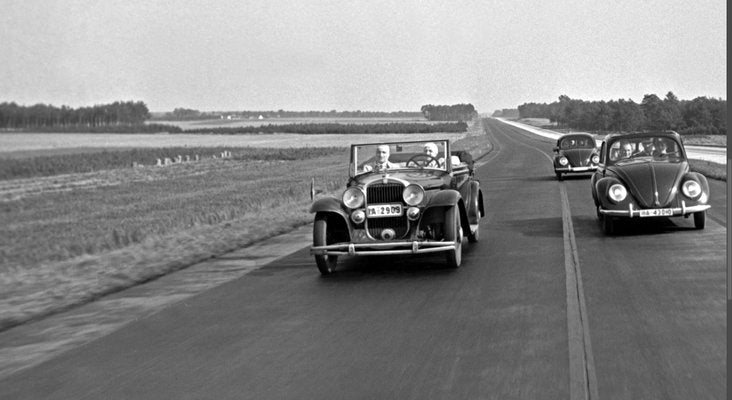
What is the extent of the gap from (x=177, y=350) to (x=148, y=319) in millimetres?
1534

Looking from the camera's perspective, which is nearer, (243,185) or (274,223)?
(274,223)

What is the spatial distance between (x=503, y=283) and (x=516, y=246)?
10.4 feet

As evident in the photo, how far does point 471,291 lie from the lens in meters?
8.70

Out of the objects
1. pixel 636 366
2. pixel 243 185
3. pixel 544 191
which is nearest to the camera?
pixel 636 366

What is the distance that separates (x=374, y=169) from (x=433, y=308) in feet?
15.0

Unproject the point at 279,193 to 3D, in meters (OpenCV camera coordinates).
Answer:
(-3.09, -0.23, 29.48)

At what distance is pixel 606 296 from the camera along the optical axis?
806cm

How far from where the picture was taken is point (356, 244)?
33.2 feet

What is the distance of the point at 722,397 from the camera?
475 centimetres

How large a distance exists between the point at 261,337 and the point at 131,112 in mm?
22434

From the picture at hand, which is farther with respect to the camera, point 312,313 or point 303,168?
point 303,168

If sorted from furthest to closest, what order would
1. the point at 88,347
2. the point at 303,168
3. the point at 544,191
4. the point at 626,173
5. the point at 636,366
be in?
1. the point at 303,168
2. the point at 544,191
3. the point at 626,173
4. the point at 88,347
5. the point at 636,366

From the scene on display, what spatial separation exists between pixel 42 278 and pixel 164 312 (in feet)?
12.2

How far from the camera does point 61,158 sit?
50938 mm

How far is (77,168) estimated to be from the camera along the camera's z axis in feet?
171

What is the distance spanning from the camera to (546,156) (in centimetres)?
4922

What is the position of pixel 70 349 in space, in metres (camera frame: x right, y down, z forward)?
(-2.45, 1.24, 6.85)

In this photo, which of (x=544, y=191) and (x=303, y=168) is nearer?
(x=544, y=191)

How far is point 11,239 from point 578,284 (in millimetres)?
16755

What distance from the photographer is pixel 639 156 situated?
1424 cm

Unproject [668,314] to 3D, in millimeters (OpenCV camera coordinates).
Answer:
(2619, 991, 7148)

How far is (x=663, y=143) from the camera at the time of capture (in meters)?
14.1
